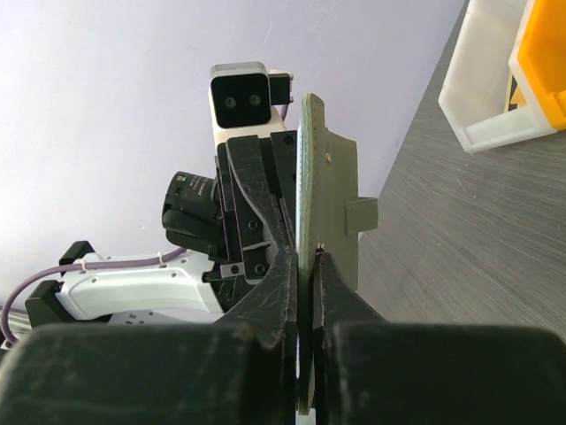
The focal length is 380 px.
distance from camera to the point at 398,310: 492 millimetres.
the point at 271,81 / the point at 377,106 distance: 507 millimetres.
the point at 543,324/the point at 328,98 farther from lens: The point at 328,98.
